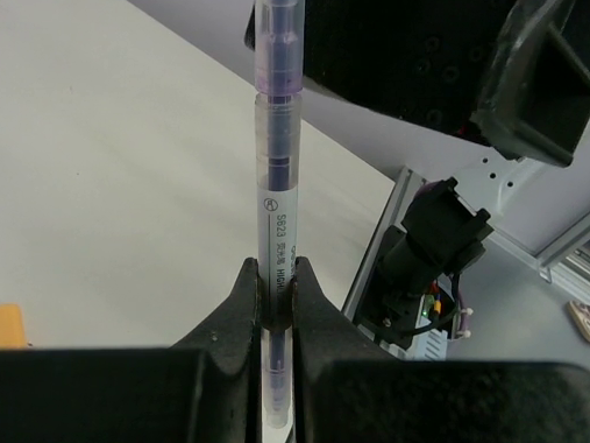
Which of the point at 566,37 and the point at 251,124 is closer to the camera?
the point at 566,37

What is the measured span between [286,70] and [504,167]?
418 mm

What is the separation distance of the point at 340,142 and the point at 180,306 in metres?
0.53

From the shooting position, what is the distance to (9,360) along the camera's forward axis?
0.113 ft

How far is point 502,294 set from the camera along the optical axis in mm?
691

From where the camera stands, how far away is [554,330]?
27.10 inches

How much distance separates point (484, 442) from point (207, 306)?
1.365 ft

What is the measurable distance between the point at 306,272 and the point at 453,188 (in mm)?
392

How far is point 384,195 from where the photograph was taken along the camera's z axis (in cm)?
73.2

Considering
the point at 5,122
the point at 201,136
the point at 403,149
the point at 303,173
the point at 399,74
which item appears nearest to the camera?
the point at 399,74

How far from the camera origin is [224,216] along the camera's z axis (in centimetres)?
52.4

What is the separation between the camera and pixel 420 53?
0.15 m

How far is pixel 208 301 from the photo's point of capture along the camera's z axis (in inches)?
17.13

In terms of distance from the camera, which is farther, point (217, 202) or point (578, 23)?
point (217, 202)

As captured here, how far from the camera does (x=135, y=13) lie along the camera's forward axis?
77.3 cm

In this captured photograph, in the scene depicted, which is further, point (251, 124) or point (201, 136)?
point (251, 124)

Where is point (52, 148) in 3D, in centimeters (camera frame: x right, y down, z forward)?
(-25.8, -7.7, 47.4)

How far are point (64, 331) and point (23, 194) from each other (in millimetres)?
150

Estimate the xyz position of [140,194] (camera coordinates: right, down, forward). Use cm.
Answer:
(-16.8, -3.0, 48.9)

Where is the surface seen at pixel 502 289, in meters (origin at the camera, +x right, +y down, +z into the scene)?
(0.313, 0.103, 0.699)

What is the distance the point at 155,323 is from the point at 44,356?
1.250 feet

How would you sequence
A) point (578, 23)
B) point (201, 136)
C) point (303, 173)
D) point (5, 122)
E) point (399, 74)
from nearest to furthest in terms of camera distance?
point (578, 23)
point (399, 74)
point (5, 122)
point (201, 136)
point (303, 173)

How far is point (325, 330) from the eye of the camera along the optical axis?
8.9 centimetres
